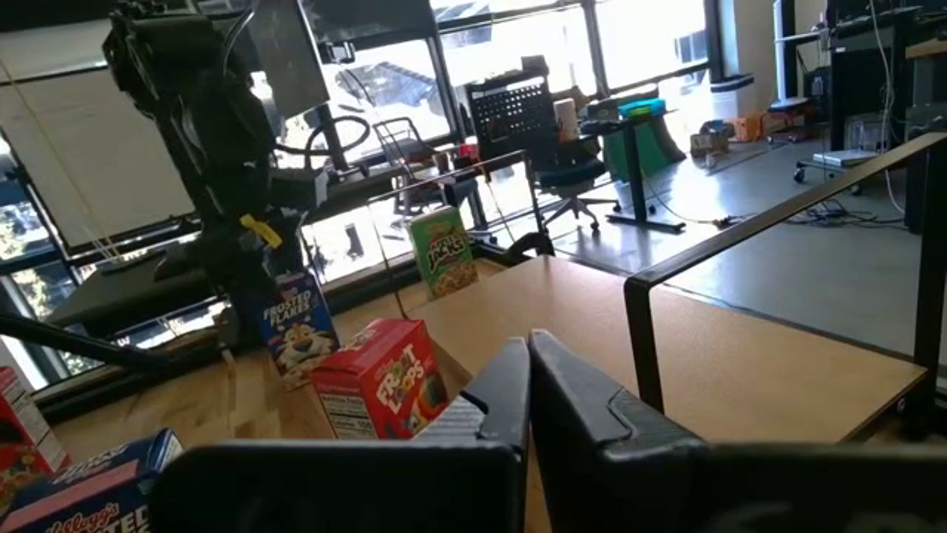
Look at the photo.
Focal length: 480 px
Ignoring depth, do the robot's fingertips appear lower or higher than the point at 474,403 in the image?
higher

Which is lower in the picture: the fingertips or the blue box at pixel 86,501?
the blue box at pixel 86,501

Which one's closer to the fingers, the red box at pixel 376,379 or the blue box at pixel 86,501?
red box

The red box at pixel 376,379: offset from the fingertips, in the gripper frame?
left: 7.6 cm / down: 11.2 cm / forward: 15.5 cm

